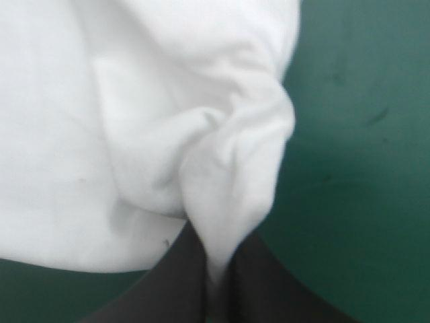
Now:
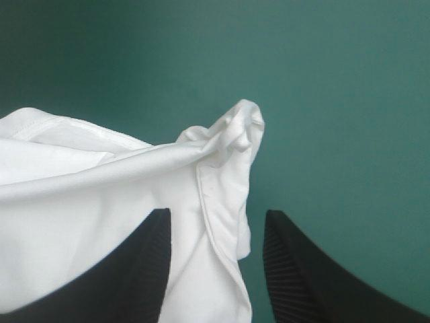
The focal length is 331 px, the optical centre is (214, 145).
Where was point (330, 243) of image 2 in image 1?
out of view
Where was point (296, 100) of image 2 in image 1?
out of view
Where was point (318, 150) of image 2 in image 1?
out of view
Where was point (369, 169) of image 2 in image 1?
out of view
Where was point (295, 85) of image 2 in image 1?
out of view
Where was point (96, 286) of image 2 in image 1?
on the gripper
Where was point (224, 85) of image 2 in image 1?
out of view
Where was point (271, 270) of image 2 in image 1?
on the gripper
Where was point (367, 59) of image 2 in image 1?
out of view
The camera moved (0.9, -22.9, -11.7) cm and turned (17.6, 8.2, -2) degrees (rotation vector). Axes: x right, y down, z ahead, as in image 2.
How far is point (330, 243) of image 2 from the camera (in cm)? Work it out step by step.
In image 1: out of view, so can't triangulate
Depth by eye: about 26.1 cm
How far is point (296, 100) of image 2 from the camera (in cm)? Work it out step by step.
In image 1: out of view, so can't triangulate
Depth by eye: about 26.4 cm
